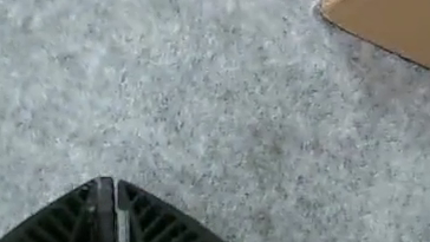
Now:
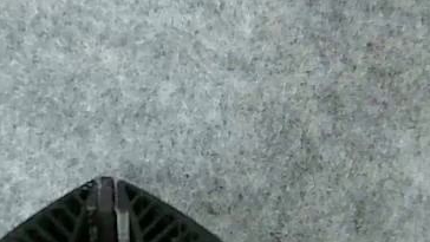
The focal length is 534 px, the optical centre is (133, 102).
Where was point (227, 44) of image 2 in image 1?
[183, 158]
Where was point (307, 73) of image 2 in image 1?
[248, 195]
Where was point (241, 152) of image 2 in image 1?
out of view
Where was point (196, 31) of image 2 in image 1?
[158, 143]
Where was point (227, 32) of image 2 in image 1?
[184, 148]
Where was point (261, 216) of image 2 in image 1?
out of view
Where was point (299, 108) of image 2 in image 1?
[238, 225]
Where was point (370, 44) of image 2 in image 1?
[302, 178]
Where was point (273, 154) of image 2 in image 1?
out of view
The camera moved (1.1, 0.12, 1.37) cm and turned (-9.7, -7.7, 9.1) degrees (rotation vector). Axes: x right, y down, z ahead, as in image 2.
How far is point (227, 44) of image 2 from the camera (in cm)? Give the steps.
In image 1: (183, 158)
Lens distortion: small
With the camera's turn undone = (183, 158) rotated by (9.7, 7.7, -9.1) degrees = (258, 53)
Shift in x = 258 − 227 = 31 px
Pixels from centre = 258 − 133 = 125 px
Depth = (focal length × move right − pixels from centre × move ahead) / shift = (534 × 1.1 − 125 × 1.37) / 31 = (587.4 − 171.25) / 31 = 416.15 / 31 = 13.4 cm
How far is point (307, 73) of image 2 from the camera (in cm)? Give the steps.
In image 1: (248, 195)
Lens distortion: small
With the camera's turn undone = (248, 195) rotated by (9.7, 7.7, -9.1) degrees = (330, 80)
Shift in x = 330 − 307 = 23 px
Pixels from centre = 330 − 133 = 197 px
Depth = (focal length × move right − pixels from centre × move ahead) / shift = (534 × 1.1 − 197 × 1.37) / 23 = (587.4 − 269.89) / 23 = 317.51 / 23 = 13.8 cm
